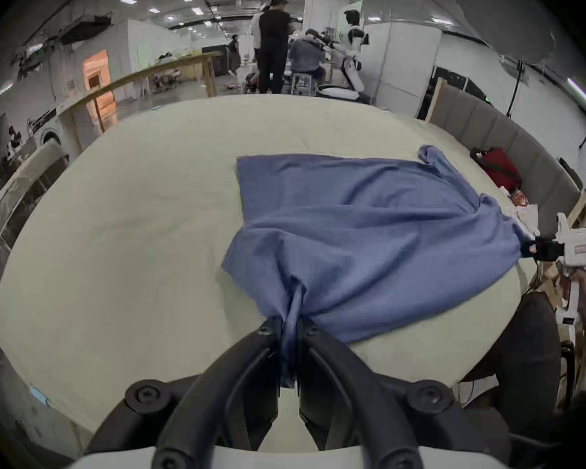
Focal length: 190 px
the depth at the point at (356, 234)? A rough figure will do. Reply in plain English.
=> Relative to the camera, the point at (356, 234) sits at a depth of 21 cm.
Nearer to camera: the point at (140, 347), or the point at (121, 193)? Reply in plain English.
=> Comparing how far the point at (140, 347) and the point at (121, 193) are from the camera, the nearer is the point at (140, 347).
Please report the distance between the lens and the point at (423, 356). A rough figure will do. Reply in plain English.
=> As far as I can tell, the point at (423, 356) is 13 cm from the camera.
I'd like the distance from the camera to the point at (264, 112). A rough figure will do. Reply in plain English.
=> The point at (264, 112) is at a depth of 57 cm.
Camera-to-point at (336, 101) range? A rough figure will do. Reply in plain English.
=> Seen from the camera, the point at (336, 101) lies at a depth of 85 cm.
